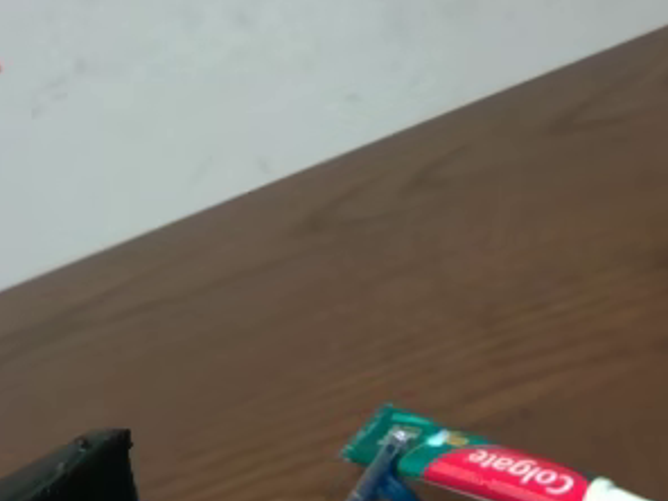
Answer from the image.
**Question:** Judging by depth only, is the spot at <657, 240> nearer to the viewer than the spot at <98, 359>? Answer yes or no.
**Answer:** Yes

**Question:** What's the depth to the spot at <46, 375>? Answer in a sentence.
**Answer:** From the look of it, the spot at <46, 375> is 20.6 inches from the camera.

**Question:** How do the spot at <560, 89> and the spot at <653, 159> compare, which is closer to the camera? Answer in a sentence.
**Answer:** Of the spot at <560, 89> and the spot at <653, 159>, the lower depth value goes to the spot at <653, 159>.

